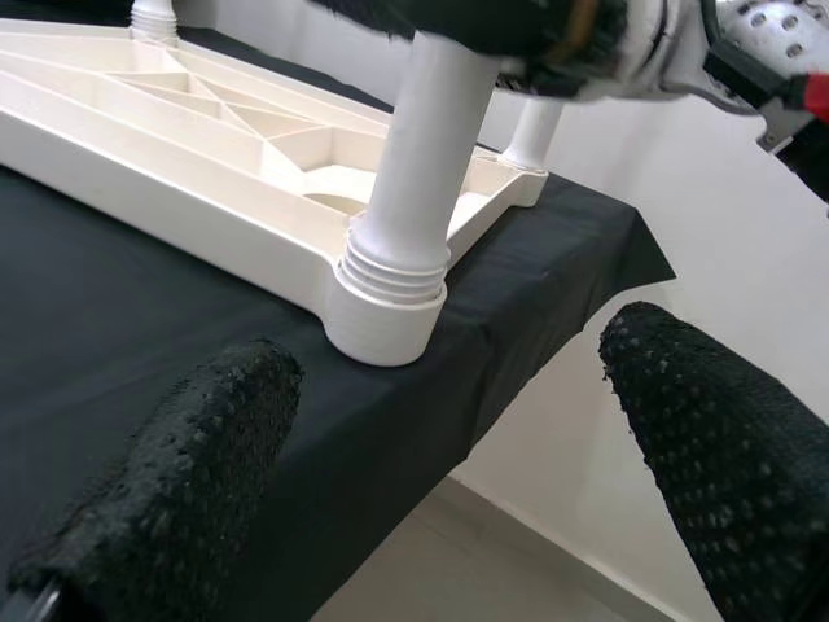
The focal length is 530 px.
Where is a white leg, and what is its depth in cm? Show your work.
Position in the image: (386, 298)
Opposite edges: (366, 360), (469, 50)
Size in pixels = √((469 - 366)² + (360 - 50)²) = 327 px
Real size ≈ 16.0 cm
Depth = focal length × real size / size in pixels = 530 × 16.0 / 327 = 25.9 cm
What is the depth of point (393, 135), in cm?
25.0
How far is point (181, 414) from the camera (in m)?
0.068
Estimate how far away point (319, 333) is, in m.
0.303
